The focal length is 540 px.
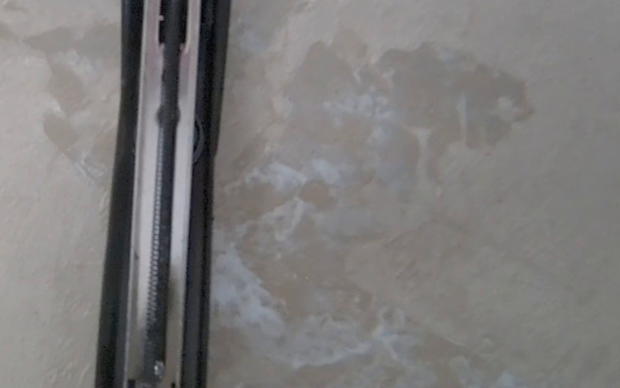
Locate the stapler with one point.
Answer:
(169,161)

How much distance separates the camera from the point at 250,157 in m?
0.149

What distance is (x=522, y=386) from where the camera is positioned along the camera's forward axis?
148mm

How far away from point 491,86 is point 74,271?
11.9cm

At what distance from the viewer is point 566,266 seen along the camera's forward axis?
15.8cm

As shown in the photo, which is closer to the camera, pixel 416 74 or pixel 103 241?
pixel 103 241

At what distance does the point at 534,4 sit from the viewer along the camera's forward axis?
0.175 m

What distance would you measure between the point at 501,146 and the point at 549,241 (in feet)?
0.082

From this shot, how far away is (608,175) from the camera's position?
16.6cm

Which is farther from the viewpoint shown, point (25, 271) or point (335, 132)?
point (335, 132)

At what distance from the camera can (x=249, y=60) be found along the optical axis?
6.14 inches

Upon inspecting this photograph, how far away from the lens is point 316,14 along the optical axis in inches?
6.41

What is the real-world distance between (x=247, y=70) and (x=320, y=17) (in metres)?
0.024

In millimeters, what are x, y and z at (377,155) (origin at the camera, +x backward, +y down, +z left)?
(-156, -9, -15)

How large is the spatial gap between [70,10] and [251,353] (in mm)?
104

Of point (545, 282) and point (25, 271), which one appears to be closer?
point (25, 271)

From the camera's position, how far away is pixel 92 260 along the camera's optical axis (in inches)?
5.25

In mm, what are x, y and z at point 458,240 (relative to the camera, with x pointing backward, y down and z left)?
(-154, 12, -34)
